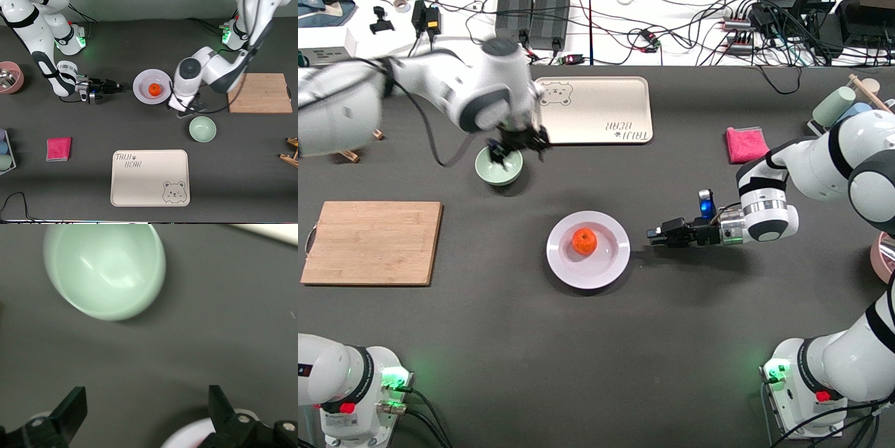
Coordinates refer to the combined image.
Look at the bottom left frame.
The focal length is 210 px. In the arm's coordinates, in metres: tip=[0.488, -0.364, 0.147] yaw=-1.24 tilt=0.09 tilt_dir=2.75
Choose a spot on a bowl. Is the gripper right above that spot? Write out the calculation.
Bowl: at (106, 255)
Spot straight below the gripper: (160, 345)
Offset right in the picture ≈ -0.073 m
Offset up in the picture ≈ 0.131 m
Picture right, in the arm's axes = (cos(yaw), sin(yaw)) = (cos(-1.24), sin(-1.24)) = (0.325, -0.946)
Picture up, in the arm's axes = (-sin(yaw), cos(yaw)) = (0.946, 0.325)
Move = offset right × picture right + offset up × picture up = -0.073 × (0.325, -0.946) + 0.131 × (0.946, 0.325) = (0.100, 0.112) m
Target = tip + move = (0.488, -0.364) + (0.100, 0.112) = (0.588, -0.252) m
Length of the move = √(0.100² + 0.112²) = 0.150 m
Lined up (within 0.02 m)? 0.150 ≥ 0.02, so no
